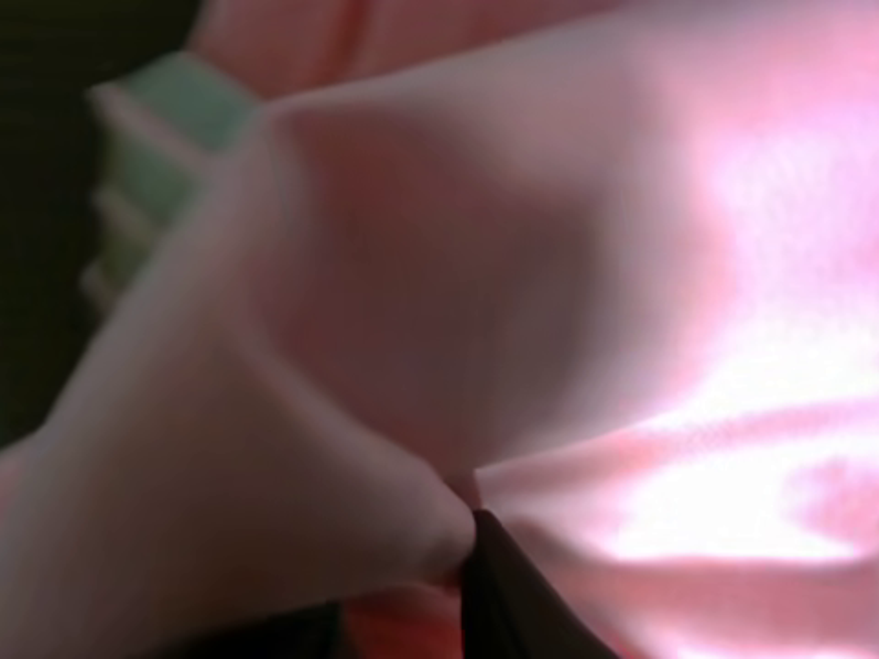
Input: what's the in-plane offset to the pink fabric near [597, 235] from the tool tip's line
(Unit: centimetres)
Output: The offset is 3.9 cm right and 4.0 cm up.
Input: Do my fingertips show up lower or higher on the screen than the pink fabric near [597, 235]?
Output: The fingertips are lower in the picture.
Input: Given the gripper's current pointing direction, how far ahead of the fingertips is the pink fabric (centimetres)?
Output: The pink fabric is 3.5 cm ahead.
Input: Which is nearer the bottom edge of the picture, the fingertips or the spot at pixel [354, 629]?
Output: The spot at pixel [354, 629] is nearer the bottom of the picture than the fingertips.
